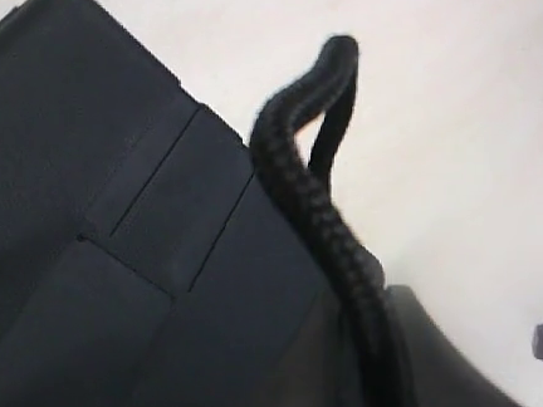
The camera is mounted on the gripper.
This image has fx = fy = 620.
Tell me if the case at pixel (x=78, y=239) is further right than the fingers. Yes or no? No.
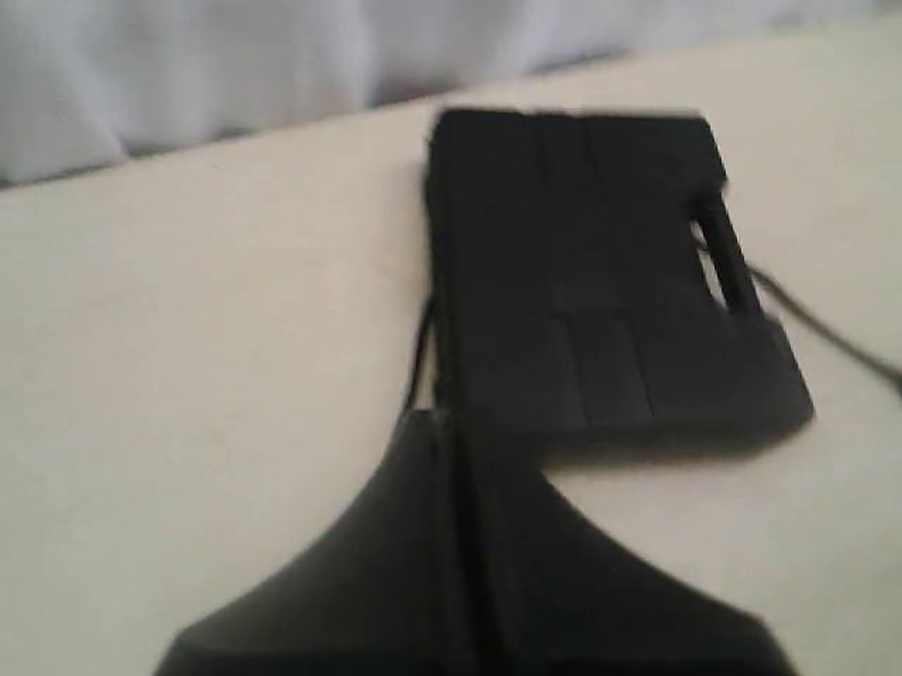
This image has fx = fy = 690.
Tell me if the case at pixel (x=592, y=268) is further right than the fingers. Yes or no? Yes.
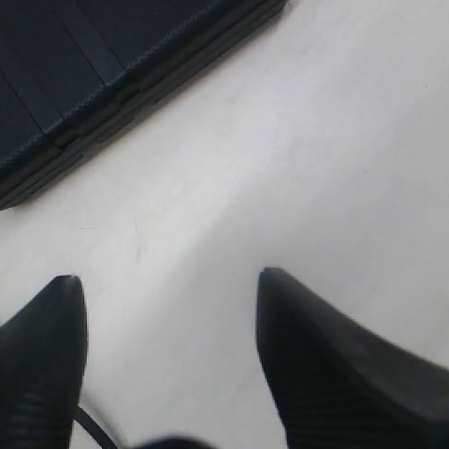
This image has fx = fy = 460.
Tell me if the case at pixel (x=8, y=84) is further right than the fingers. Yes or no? No.
